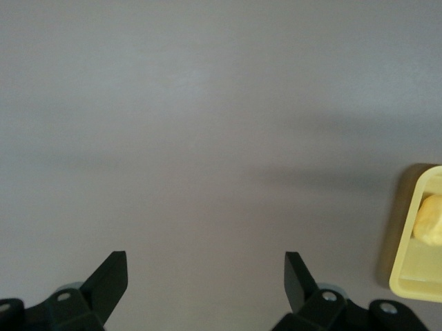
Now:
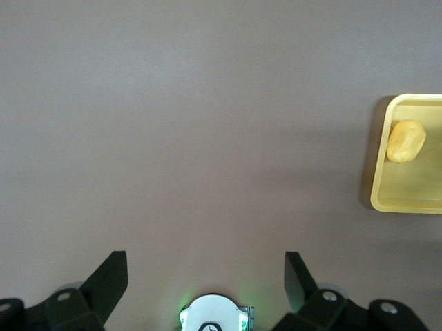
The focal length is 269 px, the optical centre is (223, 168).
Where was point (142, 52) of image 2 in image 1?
[130, 91]
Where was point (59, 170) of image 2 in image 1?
[34, 213]
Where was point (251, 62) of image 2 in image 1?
[257, 112]
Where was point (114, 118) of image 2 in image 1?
[96, 162]
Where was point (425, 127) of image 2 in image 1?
out of view
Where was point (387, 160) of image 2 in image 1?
[413, 238]
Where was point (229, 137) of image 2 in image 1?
[225, 195]
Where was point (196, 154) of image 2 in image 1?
[186, 210]
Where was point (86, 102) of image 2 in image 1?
[65, 142]
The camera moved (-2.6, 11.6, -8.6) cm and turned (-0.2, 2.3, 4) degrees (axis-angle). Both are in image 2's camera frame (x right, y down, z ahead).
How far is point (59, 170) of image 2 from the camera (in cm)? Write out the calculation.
Match in image 1: (34, 213)
Lens distortion: small
Without the rotation = (34, 213) rotated by (0.2, -2.3, -4) degrees = (21, 227)
Parallax in y = 227 - 170 = 57 px
Pixels from centre = 227 - 168 = 59 px
Depth = (focal length × move down - pixels from centre × move ahead) / parallax = (269 × 11.6 - 59 × (-8.6)) / 57 = (3120.4 - (-507.4)) / 57 = 3627.8 / 57 = 63.6 cm
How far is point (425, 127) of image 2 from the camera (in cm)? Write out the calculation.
Match in image 1: out of view, so can't triangulate
Depth by eye ≈ 55.8 cm
